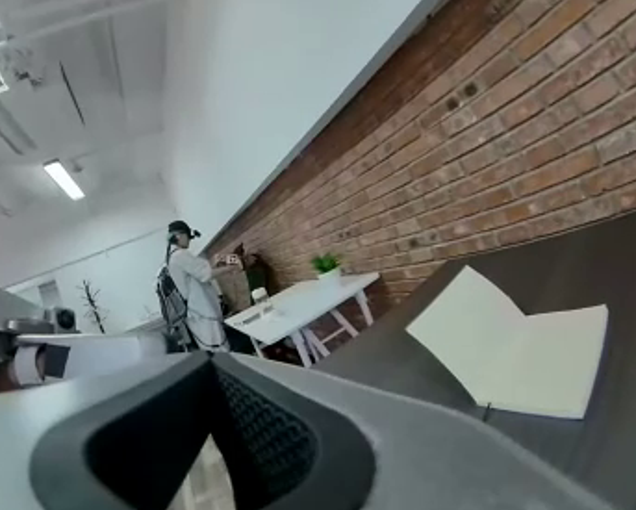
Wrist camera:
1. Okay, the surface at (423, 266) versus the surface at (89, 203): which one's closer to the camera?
the surface at (423, 266)
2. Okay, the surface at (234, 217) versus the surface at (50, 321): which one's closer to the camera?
the surface at (50, 321)
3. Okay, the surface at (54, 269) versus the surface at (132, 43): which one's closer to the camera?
the surface at (132, 43)
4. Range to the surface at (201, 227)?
3.29 m
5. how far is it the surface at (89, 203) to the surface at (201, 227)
2.23 m
